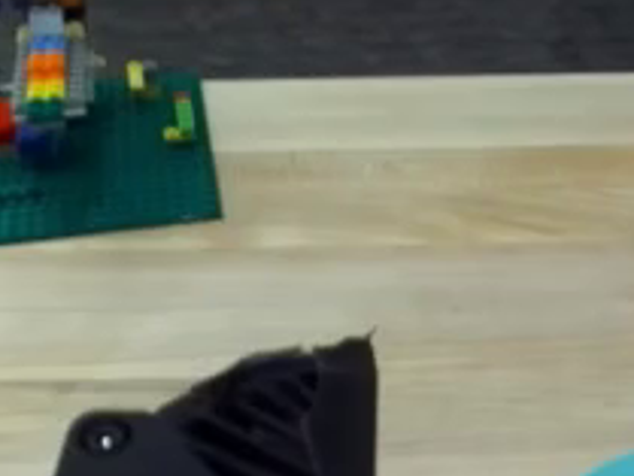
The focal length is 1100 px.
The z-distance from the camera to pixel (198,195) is 562 mm.
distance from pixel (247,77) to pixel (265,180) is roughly 2150 mm
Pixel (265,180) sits 577 mm from the camera.
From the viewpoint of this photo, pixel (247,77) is 2693 mm away.
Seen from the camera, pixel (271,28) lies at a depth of 2925 mm.
